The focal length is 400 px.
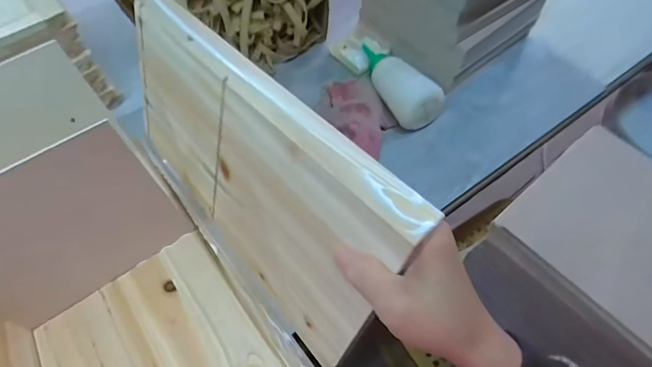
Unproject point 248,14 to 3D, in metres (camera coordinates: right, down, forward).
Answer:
(-0.106, -0.231, 0.554)

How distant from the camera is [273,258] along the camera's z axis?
14.88 inches

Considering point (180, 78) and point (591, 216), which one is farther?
point (591, 216)

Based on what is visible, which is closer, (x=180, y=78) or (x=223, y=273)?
(x=180, y=78)

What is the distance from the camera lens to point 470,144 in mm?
536

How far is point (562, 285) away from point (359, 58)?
0.403m

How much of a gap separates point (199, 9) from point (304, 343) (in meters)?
0.445

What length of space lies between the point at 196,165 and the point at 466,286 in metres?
0.295

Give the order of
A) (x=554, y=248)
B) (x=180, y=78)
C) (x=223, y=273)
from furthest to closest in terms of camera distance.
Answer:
(x=554, y=248) → (x=223, y=273) → (x=180, y=78)

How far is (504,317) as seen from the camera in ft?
1.647

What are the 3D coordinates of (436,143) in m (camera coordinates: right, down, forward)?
(0.146, -0.053, 0.531)

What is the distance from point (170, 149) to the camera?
465 mm

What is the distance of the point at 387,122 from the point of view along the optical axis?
0.539 meters

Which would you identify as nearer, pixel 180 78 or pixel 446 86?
pixel 180 78

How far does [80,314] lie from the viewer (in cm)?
42.2

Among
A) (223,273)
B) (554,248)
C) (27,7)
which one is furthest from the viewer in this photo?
(554,248)

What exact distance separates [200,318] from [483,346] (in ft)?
0.906

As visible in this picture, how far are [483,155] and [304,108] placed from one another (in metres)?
0.319

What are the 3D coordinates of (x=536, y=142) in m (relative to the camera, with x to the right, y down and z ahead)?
(0.283, -0.055, 0.543)

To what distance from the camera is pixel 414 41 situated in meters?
0.563

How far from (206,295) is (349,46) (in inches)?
16.49

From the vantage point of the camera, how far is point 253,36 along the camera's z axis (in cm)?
57.0

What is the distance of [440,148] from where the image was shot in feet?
1.729
